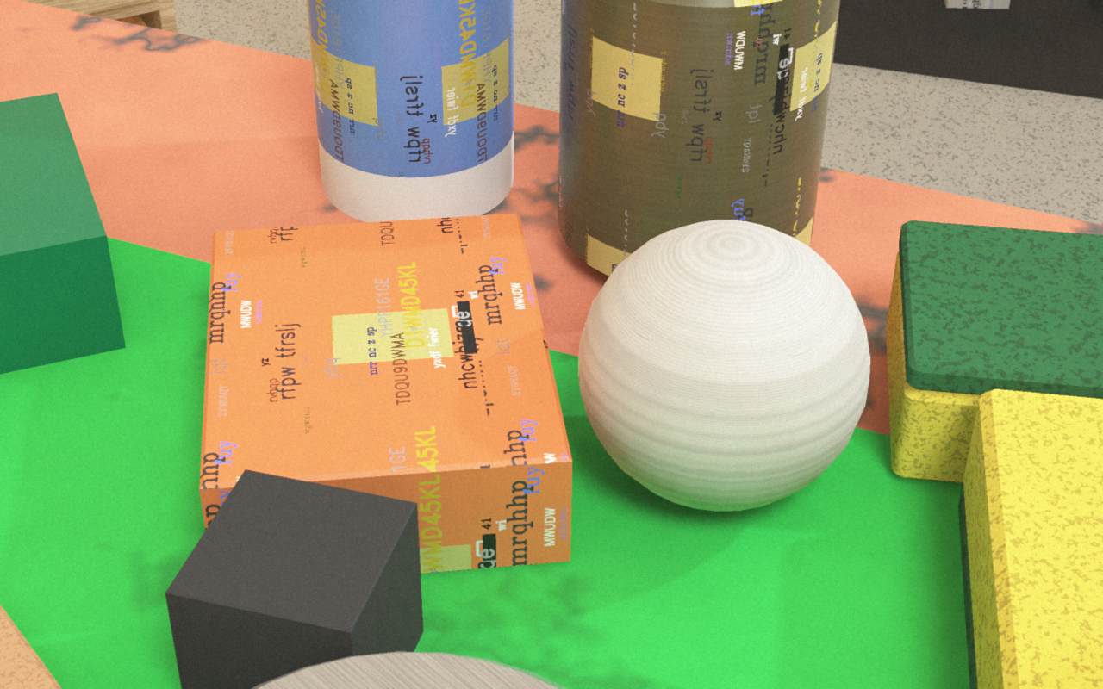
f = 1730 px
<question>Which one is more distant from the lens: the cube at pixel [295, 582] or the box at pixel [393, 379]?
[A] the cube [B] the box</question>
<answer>B</answer>
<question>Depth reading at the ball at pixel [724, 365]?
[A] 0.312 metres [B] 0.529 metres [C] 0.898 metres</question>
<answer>A</answer>
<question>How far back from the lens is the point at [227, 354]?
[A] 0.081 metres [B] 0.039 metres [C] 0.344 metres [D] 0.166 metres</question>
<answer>C</answer>
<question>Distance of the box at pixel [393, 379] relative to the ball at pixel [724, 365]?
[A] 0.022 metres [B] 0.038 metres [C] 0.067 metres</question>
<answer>C</answer>
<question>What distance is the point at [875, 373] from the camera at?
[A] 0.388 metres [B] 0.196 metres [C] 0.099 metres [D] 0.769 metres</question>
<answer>A</answer>
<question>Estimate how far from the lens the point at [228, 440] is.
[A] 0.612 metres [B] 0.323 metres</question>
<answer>B</answer>
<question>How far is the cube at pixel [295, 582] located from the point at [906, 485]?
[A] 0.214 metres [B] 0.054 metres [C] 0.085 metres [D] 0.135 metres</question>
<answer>D</answer>
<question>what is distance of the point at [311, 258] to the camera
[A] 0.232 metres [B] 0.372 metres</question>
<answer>B</answer>
